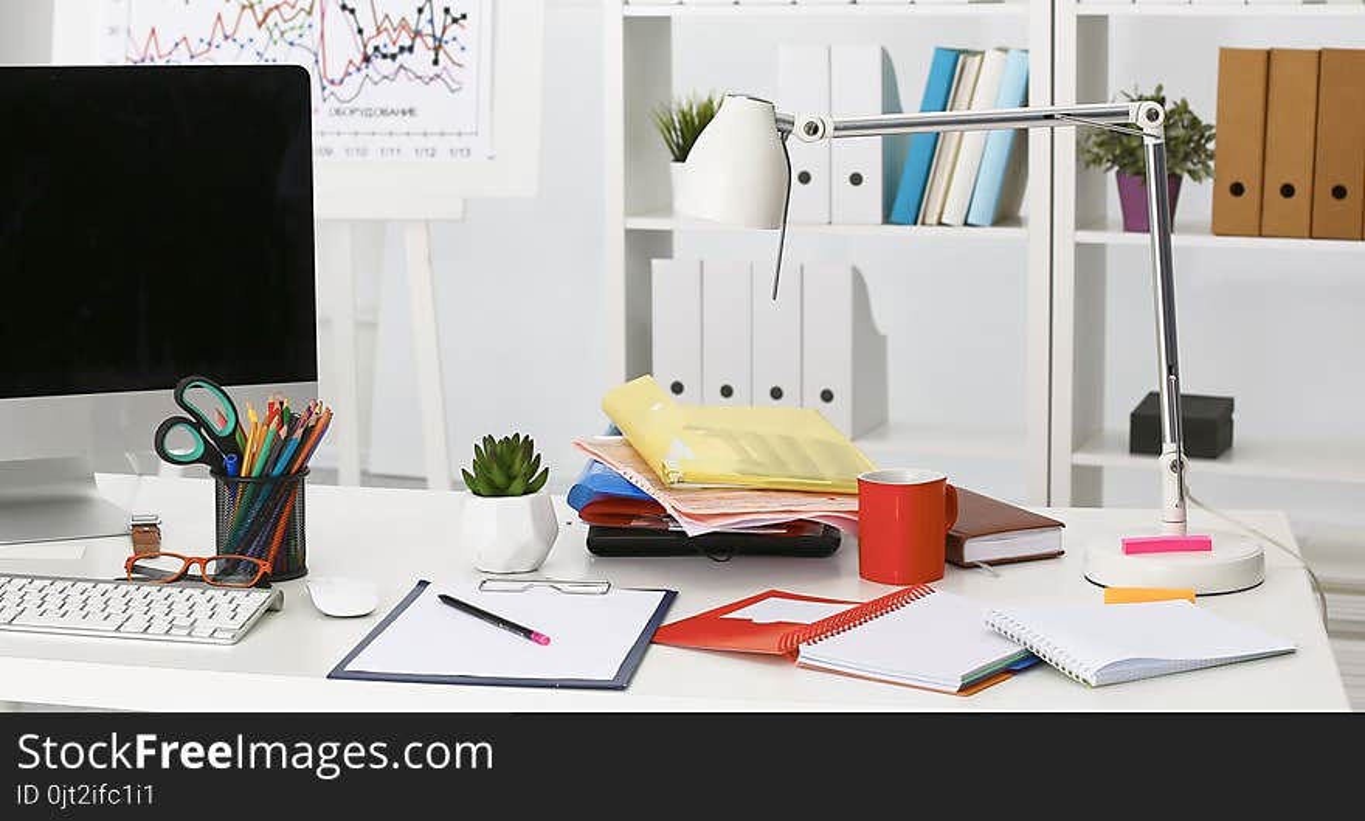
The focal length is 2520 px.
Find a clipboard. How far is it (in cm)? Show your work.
Location: (504, 657)
Endpoints: (346, 654), (663, 620)
Span in the image = √((663 - 346)² + (654 - 620)²) = 319 px
True span ≈ 32.2 cm
Depth = focal length × true span / span in the image = 2520 × 32.2 / 319 = 254.4 cm
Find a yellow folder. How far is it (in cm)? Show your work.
Location: (736, 441)
Endpoints: (602, 407), (872, 469)
Span in the image = √((872 - 602)² + (469 - 407)²) = 277 px
True span ≈ 32.0 cm
Depth = focal length × true span / span in the image = 2520 × 32.0 / 277 = 291.1 cm
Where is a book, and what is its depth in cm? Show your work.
Location: (863, 638)
Endpoints: (664, 626), (1030, 654)
Span in the image = √((1030 - 664)² + (654 - 626)²) = 367 px
True span ≈ 36.9 cm
Depth = focal length × true span / span in the image = 2520 × 36.9 / 367 = 253.4 cm
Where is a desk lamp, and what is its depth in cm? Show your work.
Location: (762, 202)
Endpoints: (729, 95), (1260, 551)
Span in the image = √((1260 - 729)² + (551 - 95)²) = 700 px
True span ≈ 74.4 cm
Depth = focal length × true span / span in the image = 2520 × 74.4 / 700 = 267.8 cm
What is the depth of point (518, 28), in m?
4.233
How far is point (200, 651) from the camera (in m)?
2.540
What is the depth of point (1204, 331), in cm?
520.5
